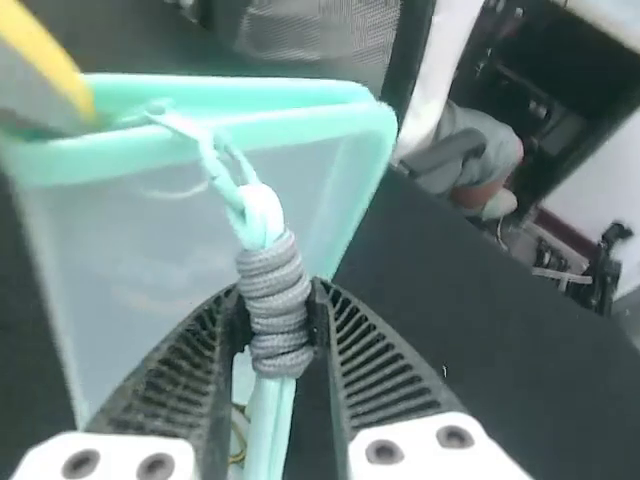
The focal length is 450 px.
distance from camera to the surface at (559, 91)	183 cm
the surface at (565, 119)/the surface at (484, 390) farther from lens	the surface at (565, 119)
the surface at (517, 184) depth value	215 cm
